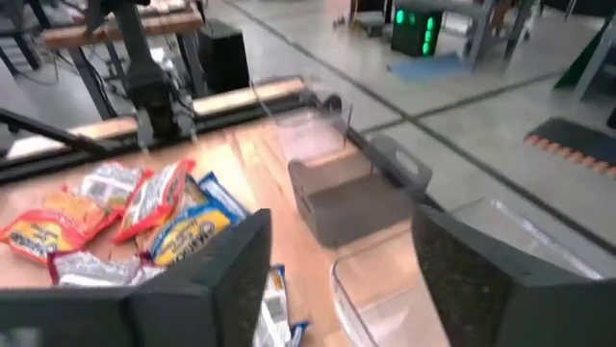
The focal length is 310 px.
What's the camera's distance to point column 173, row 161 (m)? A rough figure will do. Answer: Its depth is about 0.7 m.
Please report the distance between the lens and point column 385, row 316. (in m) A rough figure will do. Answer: Point column 385, row 316 sits about 0.4 m away.
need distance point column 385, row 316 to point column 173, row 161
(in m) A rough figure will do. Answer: It comes to 0.5 m.
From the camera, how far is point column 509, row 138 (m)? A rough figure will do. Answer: Maybe 2.1 m.
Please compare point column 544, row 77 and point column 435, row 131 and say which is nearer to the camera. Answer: Looks like point column 435, row 131.
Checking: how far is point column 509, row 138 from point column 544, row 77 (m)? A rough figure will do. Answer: About 1.2 m, straight-line.
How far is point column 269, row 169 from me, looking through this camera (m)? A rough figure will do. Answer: Point column 269, row 169 sits about 0.6 m away.
